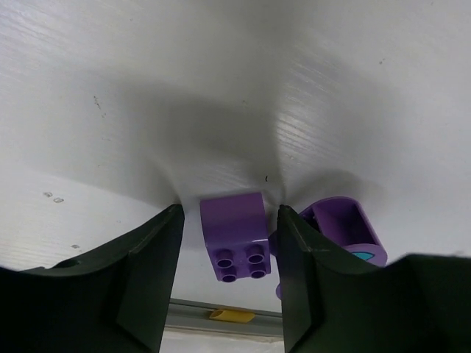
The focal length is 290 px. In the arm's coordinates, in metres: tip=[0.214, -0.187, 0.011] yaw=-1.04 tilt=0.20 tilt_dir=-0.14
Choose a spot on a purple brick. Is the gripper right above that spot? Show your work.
Purple brick: pixel (235, 243)
Going straight down, the gripper lands at: (223, 211)
Error right in the picture ≈ 0.005 m
Error up in the picture ≈ -0.002 m
Picture right, in the arm's axes = (cos(yaw), sin(yaw)) = (cos(-1.04), sin(-1.04)) = (0.506, -0.862)
Picture up, in the arm's axes = (-sin(yaw), cos(yaw)) = (0.862, 0.506)
Move = error right × picture right + error up × picture up = 0.005 × (0.506, -0.862) + (-0.002) × (0.862, 0.506) = (0.001, -0.005) m
Goal = tip + move = (0.214, -0.187) + (0.001, -0.005) = (0.215, -0.192) m
Length of the move = √(0.001² + (-0.005)²) = 0.005 m
Lined up (within 0.02 m)? 0.005 < 0.02, so yes
